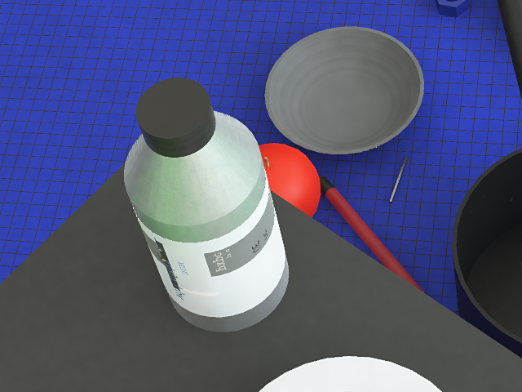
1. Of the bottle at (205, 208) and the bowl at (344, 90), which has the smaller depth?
the bottle
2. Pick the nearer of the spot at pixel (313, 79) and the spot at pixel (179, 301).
the spot at pixel (179, 301)
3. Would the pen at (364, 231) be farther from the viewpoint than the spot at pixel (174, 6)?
nope
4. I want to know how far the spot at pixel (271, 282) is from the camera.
62.6 cm
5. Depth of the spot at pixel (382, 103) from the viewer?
110.4 cm
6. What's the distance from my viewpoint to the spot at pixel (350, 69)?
112.5 cm
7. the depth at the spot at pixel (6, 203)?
110.7 cm
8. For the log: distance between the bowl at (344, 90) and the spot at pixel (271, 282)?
51.0 cm
